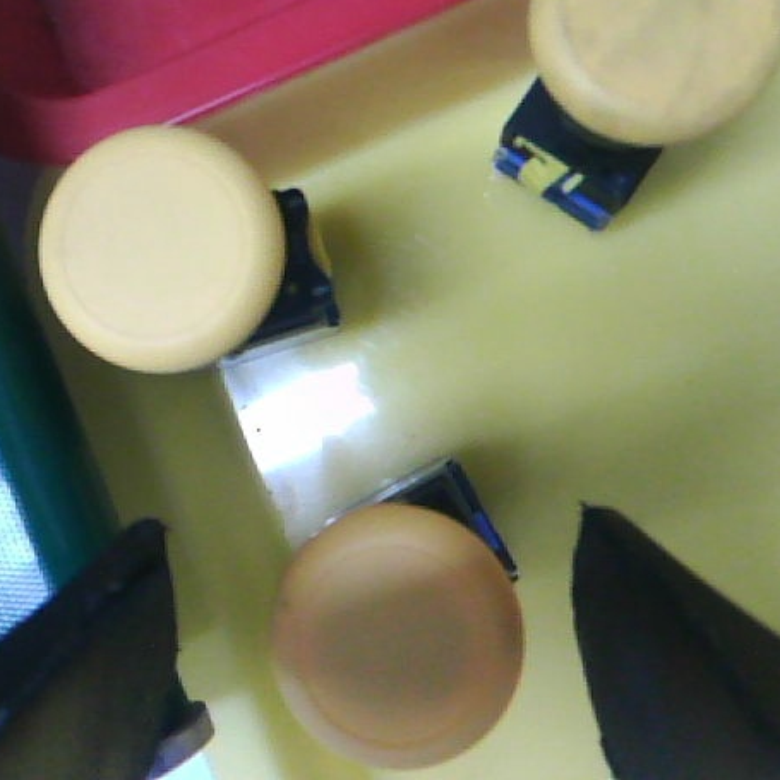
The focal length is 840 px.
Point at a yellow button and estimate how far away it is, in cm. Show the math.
Pixel: (162, 240)
Opposite edges: (73, 162), (248, 337)
Apparent span = sqrt((248 - 73)^2 + (337 - 162)^2) = 247 px
Real span ≈ 3.8 cm
Distance = focal length * real span / apparent span = 840 * 3.8 / 247 = 12.9 cm
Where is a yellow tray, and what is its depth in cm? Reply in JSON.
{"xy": [700, 367], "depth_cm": 19.8}
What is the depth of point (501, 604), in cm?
12.4
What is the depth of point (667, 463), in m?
0.20
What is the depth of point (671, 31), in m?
0.13
